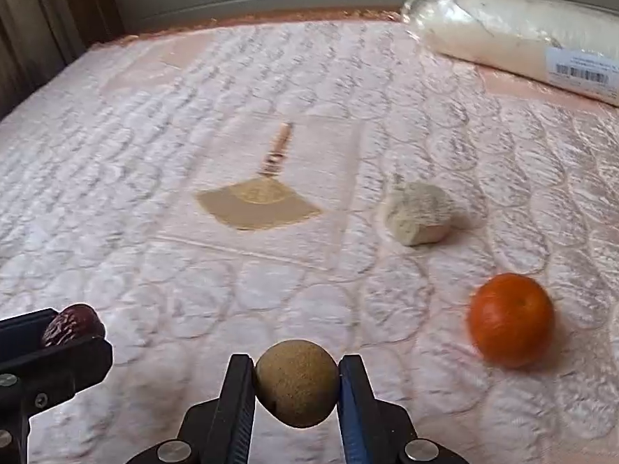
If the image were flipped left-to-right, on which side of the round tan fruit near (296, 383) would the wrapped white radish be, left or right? left
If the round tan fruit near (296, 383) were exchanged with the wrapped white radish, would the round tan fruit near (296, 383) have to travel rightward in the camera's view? yes
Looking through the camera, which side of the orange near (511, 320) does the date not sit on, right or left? right
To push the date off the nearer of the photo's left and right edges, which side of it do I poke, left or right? right
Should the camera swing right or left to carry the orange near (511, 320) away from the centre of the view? left
